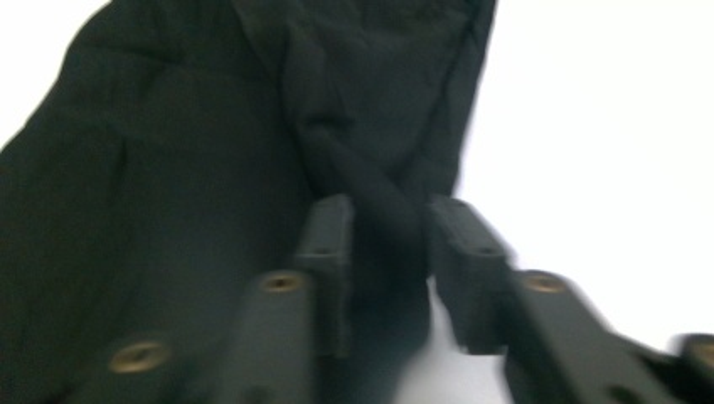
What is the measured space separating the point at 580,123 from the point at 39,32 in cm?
29.2

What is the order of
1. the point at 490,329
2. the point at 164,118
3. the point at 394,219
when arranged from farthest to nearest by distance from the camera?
1. the point at 164,118
2. the point at 394,219
3. the point at 490,329

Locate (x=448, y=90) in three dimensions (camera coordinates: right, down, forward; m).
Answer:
(0.043, -0.052, 0.170)

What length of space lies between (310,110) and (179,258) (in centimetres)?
8.2

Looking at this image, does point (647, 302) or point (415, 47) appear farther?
point (415, 47)

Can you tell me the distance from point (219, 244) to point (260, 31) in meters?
0.12

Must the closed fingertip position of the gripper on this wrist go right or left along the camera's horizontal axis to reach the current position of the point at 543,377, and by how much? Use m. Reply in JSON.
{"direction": "right", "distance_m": 0.019}

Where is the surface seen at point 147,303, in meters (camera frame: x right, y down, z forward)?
(-0.071, 0.035, 0.124)

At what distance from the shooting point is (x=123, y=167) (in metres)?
0.15

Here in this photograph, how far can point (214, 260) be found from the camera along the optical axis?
129 mm

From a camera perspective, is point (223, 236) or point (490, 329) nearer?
point (490, 329)

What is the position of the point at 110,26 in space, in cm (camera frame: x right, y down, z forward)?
(-12.7, -9.1, 18.7)

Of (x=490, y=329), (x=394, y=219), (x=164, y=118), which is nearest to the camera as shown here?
(x=490, y=329)

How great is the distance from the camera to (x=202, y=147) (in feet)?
0.53

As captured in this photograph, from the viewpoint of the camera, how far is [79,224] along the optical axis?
13.9 cm

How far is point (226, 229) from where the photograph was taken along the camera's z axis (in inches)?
5.36

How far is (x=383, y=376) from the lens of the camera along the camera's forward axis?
0.11m

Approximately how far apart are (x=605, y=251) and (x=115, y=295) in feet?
0.60

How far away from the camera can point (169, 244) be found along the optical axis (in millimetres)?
133

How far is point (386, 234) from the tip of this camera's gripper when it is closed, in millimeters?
16

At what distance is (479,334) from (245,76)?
6.27 inches

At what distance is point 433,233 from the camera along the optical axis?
0.09 metres

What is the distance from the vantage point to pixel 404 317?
11.5 centimetres

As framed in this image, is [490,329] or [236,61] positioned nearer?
[490,329]

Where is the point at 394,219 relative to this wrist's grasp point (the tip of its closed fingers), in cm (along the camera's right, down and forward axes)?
(0.5, 0.0, 1.6)

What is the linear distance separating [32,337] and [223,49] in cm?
14.4

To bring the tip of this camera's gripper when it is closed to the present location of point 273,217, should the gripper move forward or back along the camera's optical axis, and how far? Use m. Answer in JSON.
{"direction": "forward", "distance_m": 0.028}
